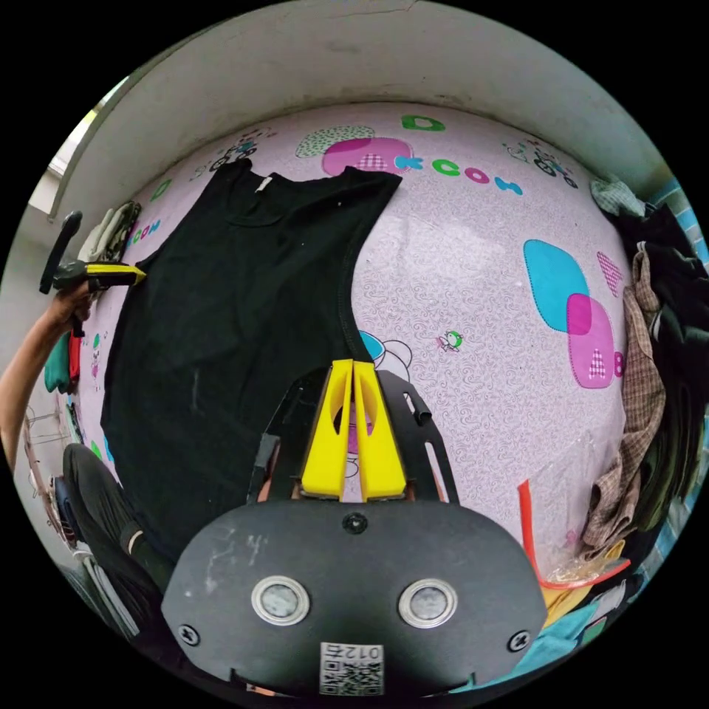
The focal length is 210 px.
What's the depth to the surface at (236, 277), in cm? 22.7
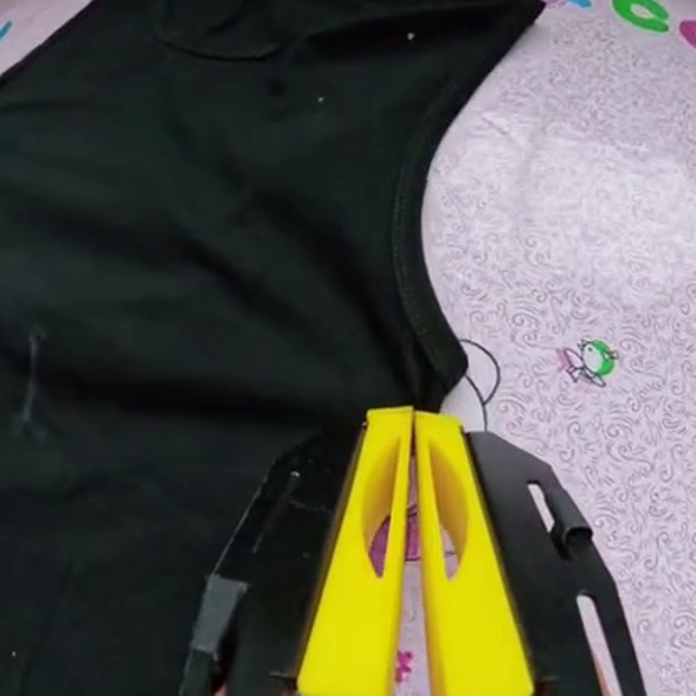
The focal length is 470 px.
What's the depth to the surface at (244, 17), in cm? 29.3
